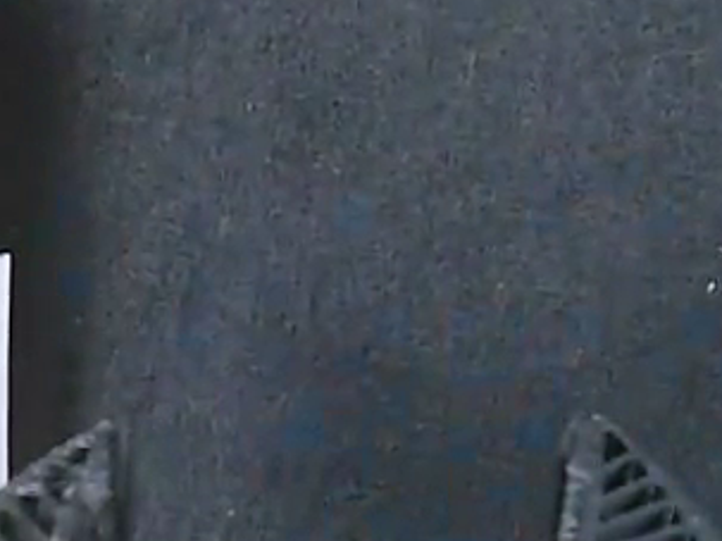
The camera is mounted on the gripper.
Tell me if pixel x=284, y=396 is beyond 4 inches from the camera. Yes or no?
yes
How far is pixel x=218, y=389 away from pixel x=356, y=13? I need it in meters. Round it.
About 0.07 meters apart.
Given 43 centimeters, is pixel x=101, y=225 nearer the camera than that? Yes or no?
yes
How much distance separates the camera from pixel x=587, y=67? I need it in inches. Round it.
About 8 inches from the camera.
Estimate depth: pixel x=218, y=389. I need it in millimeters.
Around 172 millimeters.
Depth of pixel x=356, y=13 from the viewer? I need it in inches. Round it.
It's 7 inches away.
